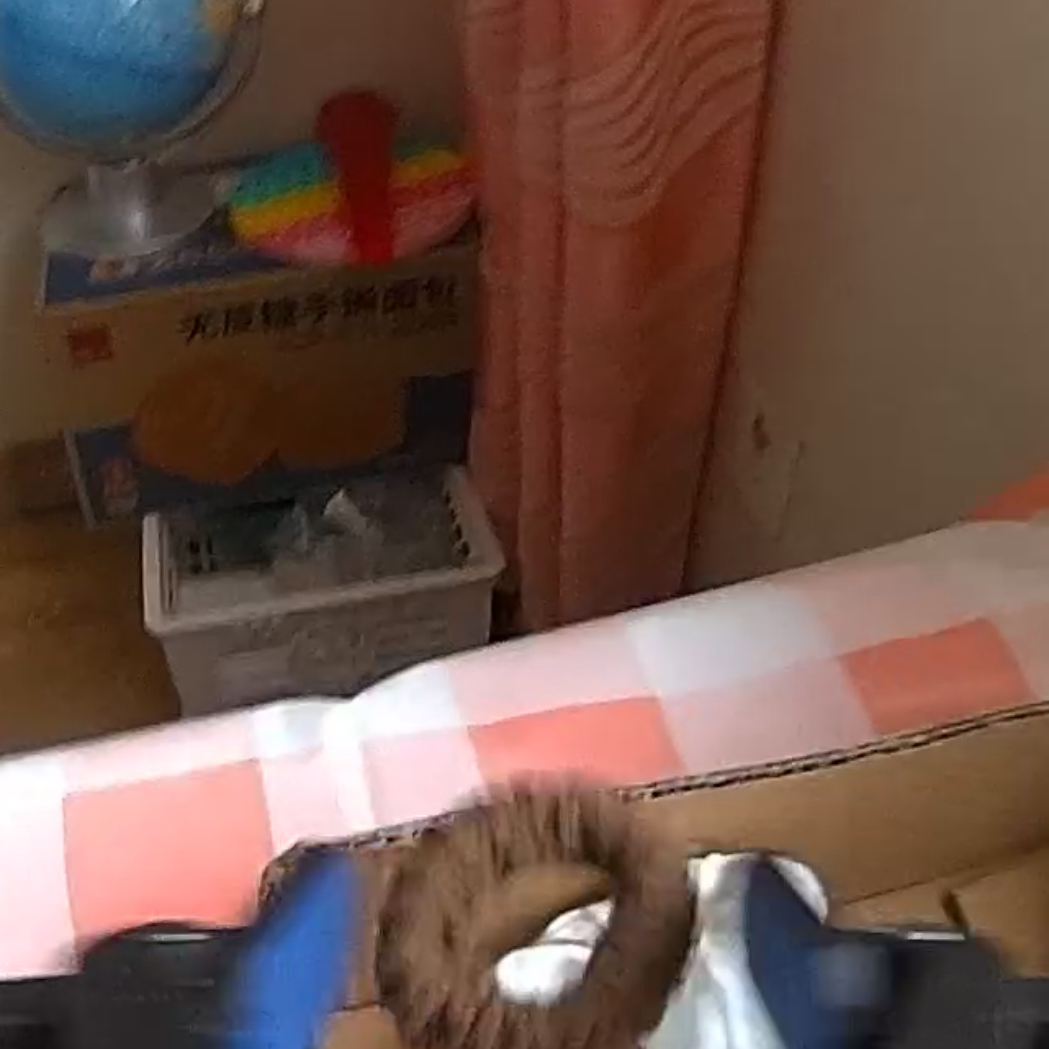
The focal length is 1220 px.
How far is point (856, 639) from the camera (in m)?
0.362
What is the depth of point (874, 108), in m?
0.603
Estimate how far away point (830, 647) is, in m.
0.361
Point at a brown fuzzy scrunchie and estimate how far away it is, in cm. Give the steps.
Pixel: (452, 915)
Opposite edges: (389, 883), (675, 984)
Size in the image = sqrt((675 - 389)^2 + (984 - 883)^2) = 303 px
Real size: about 3.7 cm
Distance from the camera = focal length * real size / size in the image = 1220 * 3.7 / 303 = 14.9 cm
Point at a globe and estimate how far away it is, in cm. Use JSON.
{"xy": [107, 13], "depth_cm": 72.0}
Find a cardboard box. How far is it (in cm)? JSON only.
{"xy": [207, 375], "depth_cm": 89.1}
